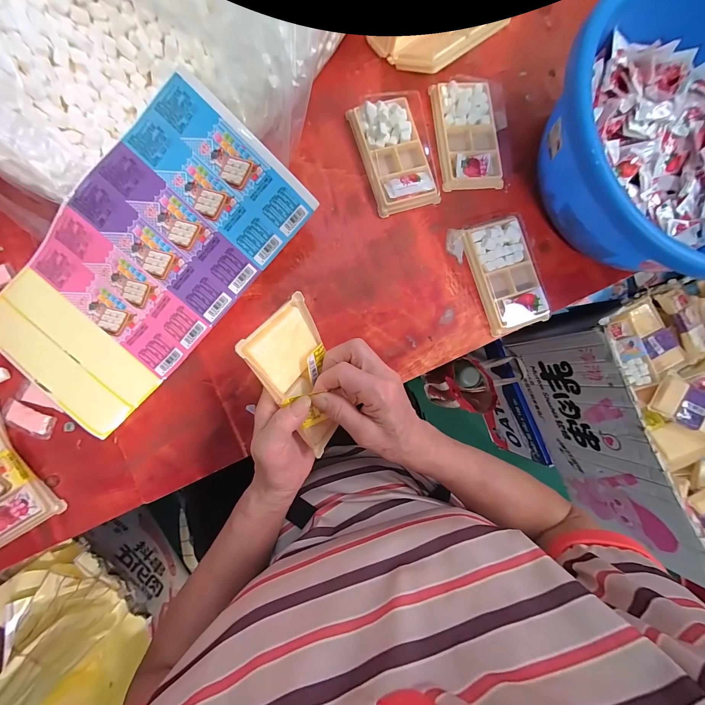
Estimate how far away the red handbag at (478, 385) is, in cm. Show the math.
Edge pixels: (422, 378), (522, 376)
True span ≈ 29.4 cm
Span in pixels = sqrt((522 - 422)^2 + (378 - 376)^2) = 100 px
Focal length ≈ 300 px
Depth = focal length * true span / span in pixels = 300 * 29.4 / 100 = 88.2 cm
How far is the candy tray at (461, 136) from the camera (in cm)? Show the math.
Edge pixels: (458, 81), (474, 189)
True span ≈ 13.8 cm
Span in pixels = sqrt((474 - 458)^2 + (189 - 81)^2) = 109 px
Depth = focal length * true span / span in pixels = 300 * 13.8 / 109 = 38.0 cm
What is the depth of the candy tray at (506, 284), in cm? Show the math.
Edge pixels: (487, 223), (522, 327)
True span ≈ 13.6 cm
Span in pixels = sqrt((522 - 487)^2 + (327 - 223)^2) = 110 px
Depth = focal length * true span / span in pixels = 300 * 13.6 / 110 = 37.1 cm
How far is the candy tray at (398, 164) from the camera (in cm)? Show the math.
Edge pixels: (370, 100), (408, 210)
True span ≈ 14.2 cm
Span in pixels = sqrt((408 - 370)^2 + (210 - 100)^2) = 116 px
Depth = focal length * true span / span in pixels = 300 * 14.2 / 116 = 36.7 cm
